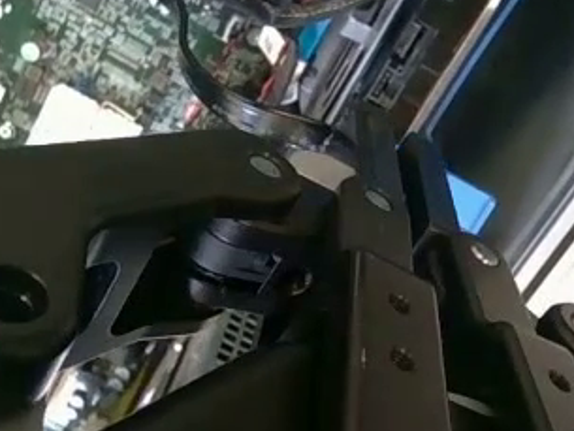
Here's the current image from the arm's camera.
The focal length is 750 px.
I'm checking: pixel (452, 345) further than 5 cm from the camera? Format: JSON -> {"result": true}
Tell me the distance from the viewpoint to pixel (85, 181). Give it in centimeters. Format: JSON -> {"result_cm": 9.3}
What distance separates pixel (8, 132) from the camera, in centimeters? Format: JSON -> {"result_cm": 36.4}
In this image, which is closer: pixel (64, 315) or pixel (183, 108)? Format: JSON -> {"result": "pixel (64, 315)"}
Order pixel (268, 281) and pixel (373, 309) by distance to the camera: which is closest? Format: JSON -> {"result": "pixel (373, 309)"}
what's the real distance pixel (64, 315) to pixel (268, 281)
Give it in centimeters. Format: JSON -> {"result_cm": 4.2}
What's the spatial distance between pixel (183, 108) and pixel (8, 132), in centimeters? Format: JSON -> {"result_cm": 8.4}
